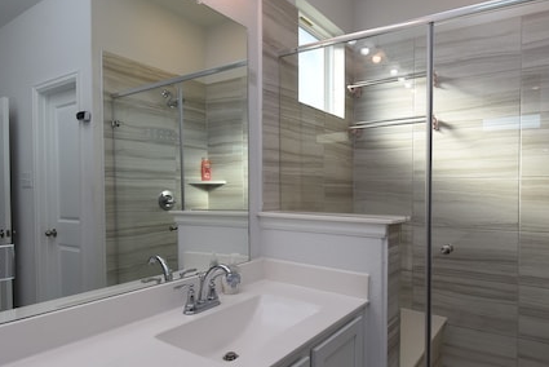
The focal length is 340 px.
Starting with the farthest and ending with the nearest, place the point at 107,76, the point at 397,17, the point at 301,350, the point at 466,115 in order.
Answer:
the point at 397,17 → the point at 466,115 → the point at 107,76 → the point at 301,350

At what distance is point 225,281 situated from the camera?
1.47 metres

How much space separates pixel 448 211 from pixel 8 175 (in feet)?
6.63

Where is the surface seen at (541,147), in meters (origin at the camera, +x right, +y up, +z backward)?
(1.56, 0.21, -1.81)

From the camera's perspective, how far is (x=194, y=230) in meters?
1.48

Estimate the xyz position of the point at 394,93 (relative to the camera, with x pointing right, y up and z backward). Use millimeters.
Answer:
(783, 577, -2142)

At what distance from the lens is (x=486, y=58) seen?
6.48 ft

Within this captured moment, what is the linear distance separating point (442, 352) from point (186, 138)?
1.95 metres

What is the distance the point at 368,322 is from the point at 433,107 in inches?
41.7

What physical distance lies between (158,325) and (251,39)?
1.35 metres

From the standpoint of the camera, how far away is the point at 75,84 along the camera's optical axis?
3.79 feet

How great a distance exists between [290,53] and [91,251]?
138cm

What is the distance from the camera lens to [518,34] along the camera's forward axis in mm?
1888

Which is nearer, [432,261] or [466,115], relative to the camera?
[432,261]

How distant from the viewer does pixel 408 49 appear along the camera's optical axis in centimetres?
199

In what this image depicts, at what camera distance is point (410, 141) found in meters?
2.00

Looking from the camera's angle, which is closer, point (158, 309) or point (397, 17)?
point (158, 309)

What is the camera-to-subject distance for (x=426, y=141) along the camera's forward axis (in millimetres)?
1581

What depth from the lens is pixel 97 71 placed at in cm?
120

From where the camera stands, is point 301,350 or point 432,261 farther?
point 432,261

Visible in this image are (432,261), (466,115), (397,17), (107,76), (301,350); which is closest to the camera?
(301,350)

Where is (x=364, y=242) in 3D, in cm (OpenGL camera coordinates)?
(39, -25, -139)

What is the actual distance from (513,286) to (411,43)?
1.58 m
